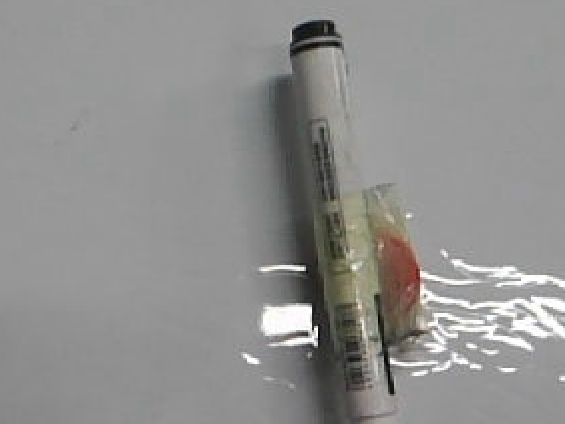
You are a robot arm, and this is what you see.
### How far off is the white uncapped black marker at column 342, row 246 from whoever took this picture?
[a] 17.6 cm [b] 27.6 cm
[b] 27.6 cm

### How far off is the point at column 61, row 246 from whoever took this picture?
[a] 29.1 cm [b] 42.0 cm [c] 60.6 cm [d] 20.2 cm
[a] 29.1 cm

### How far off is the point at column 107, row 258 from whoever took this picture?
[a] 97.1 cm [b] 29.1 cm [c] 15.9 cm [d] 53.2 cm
[b] 29.1 cm

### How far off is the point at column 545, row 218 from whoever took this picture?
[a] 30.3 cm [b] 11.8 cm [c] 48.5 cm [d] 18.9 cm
[a] 30.3 cm

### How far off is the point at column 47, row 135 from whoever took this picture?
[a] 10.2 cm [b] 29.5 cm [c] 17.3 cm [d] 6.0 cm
[b] 29.5 cm

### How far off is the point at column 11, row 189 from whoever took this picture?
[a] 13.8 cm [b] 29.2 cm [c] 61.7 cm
[b] 29.2 cm

